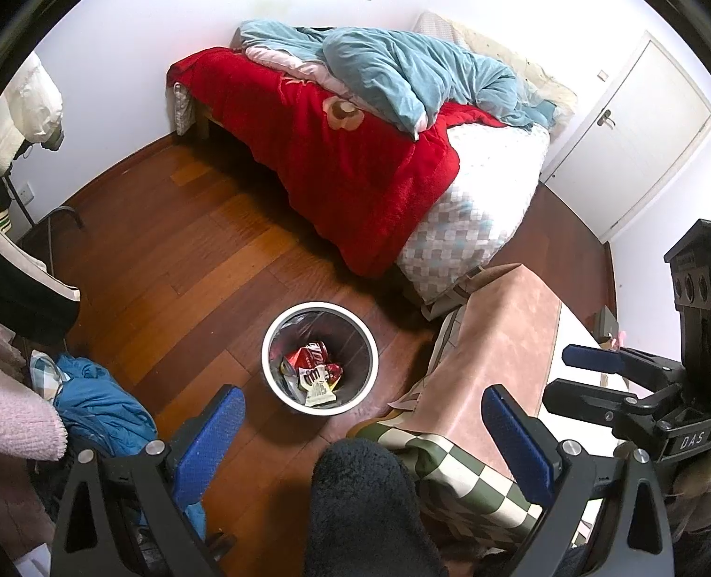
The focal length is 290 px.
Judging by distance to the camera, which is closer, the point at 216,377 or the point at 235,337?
the point at 216,377

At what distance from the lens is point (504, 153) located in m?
0.916

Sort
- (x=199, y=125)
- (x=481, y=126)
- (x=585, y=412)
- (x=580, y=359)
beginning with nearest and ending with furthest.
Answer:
1. (x=585, y=412)
2. (x=580, y=359)
3. (x=481, y=126)
4. (x=199, y=125)

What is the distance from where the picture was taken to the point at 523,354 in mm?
501

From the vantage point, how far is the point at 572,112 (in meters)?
1.420

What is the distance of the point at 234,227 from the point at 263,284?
0.276 meters

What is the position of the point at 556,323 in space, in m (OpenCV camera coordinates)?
(0.492, 0.081, 0.578)

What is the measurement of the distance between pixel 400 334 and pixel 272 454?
0.554m

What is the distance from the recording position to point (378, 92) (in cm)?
58.5

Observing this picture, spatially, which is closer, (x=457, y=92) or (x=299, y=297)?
(x=299, y=297)

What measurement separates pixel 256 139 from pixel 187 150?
0.579m

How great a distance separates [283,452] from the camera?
666 mm

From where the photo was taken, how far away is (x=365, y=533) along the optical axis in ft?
0.840

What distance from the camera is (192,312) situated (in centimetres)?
79.3

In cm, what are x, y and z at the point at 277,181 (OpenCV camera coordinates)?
(-34.0, -46.6, 116.3)

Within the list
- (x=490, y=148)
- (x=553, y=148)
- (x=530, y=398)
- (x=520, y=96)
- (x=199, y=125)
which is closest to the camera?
(x=530, y=398)

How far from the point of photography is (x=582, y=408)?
0.092 metres

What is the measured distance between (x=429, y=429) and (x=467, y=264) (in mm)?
438

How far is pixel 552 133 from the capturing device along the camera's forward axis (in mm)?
1716

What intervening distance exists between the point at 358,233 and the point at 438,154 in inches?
12.99

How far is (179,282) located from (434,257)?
0.797m

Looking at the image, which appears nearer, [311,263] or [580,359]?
[580,359]

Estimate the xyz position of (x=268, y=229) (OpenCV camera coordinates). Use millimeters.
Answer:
(-323, -222, 1024)
